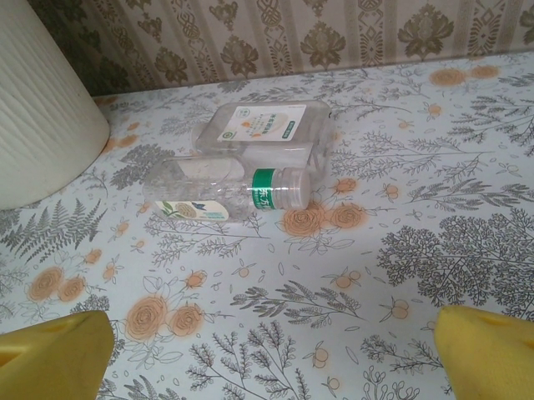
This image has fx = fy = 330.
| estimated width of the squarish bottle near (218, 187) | 6.2 centimeters |
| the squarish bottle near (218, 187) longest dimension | 16.5 centimeters |
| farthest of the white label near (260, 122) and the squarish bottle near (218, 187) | the white label |
